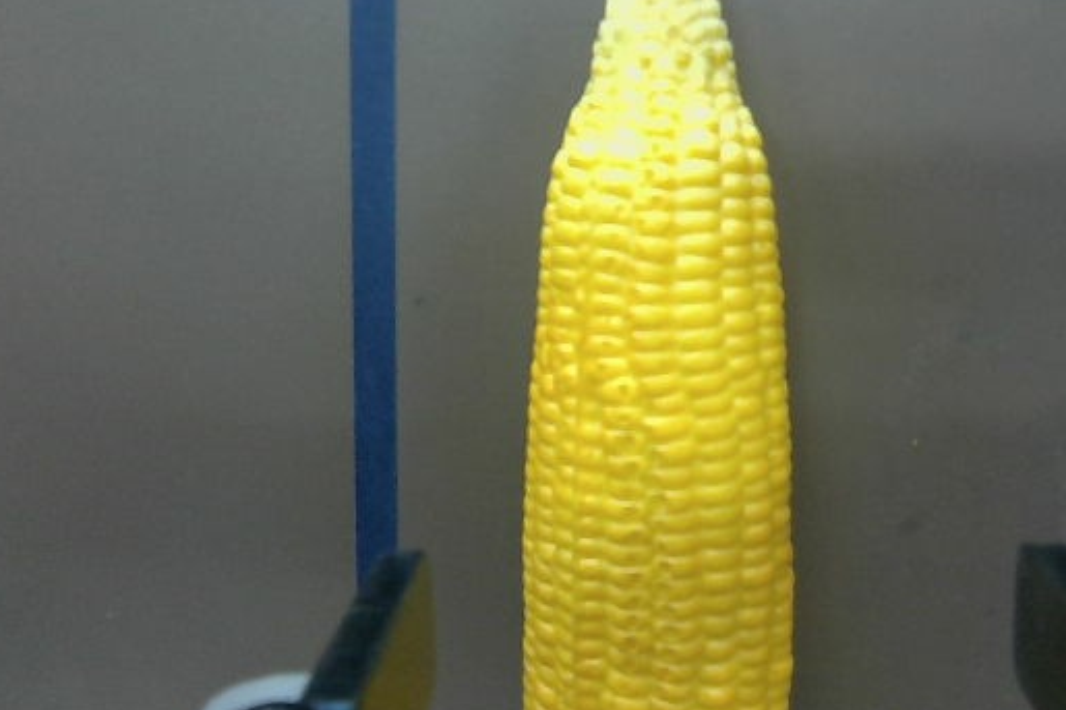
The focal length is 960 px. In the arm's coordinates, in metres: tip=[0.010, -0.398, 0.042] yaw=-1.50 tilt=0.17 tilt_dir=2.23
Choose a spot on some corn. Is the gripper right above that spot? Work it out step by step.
Corn: at (661, 431)
Where the gripper would land: (715, 570)
Offset right in the image ≈ -0.009 m
Offset up in the image ≈ 0.026 m
Image right, in the arm's axes = (cos(yaw), sin(yaw)) = (cos(-1.50), sin(-1.50)) = (0.071, -0.997)
Image up, in the arm's axes = (-sin(yaw), cos(yaw)) = (0.997, 0.071)
Move = offset right * image right + offset up * image up = -0.009 * (0.071, -0.997) + 0.026 * (0.997, 0.071) = (0.025, 0.011) m
Goal = tip + move = (0.010, -0.398) + (0.025, 0.011) = (0.035, -0.387) m
Length of the move = sqrt(0.025^2 + 0.011^2) = 0.027 m
Lined up (within 0.02 m)? 0.027 >= 0.02, so no
